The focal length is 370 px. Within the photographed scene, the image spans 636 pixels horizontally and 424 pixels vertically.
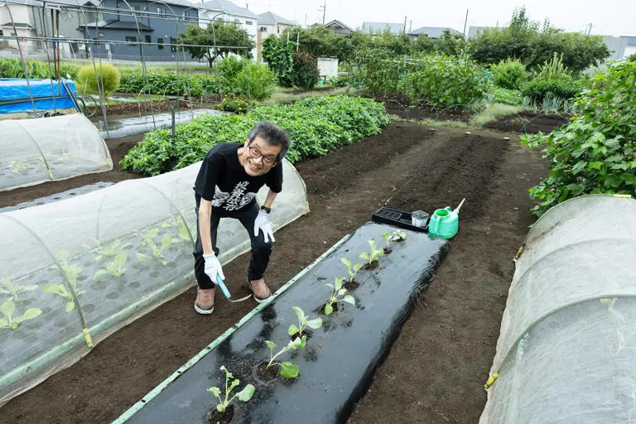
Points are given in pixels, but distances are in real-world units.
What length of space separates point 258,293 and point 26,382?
1740 mm

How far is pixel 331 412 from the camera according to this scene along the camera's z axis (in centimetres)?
226

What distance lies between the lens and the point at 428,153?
8617mm

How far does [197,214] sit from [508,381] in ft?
8.24

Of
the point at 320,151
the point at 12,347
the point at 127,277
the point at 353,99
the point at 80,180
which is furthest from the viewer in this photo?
the point at 353,99

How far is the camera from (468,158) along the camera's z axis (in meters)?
8.07

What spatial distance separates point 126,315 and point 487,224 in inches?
179

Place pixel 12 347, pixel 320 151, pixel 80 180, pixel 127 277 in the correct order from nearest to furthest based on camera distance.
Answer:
pixel 12 347
pixel 127 277
pixel 80 180
pixel 320 151

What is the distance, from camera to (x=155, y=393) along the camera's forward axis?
7.73ft

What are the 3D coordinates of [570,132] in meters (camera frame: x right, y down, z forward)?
(3.06, -0.97, 4.49)

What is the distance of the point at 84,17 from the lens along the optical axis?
8117mm

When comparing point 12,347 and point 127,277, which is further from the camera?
point 127,277

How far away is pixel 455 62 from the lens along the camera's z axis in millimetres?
13766

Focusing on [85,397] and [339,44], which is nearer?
[85,397]

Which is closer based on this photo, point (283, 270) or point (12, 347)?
point (12, 347)

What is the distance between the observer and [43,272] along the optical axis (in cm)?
263

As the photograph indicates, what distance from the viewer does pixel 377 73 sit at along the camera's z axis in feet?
54.2

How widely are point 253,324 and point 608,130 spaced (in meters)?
4.22

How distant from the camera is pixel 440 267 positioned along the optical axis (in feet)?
13.4

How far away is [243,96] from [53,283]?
12.0 m

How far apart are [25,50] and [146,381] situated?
35914 millimetres

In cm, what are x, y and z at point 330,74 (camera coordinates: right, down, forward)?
(92, -979, 2641)

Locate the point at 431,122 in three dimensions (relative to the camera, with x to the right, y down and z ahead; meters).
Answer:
(3.76, -2.97, 12.23)
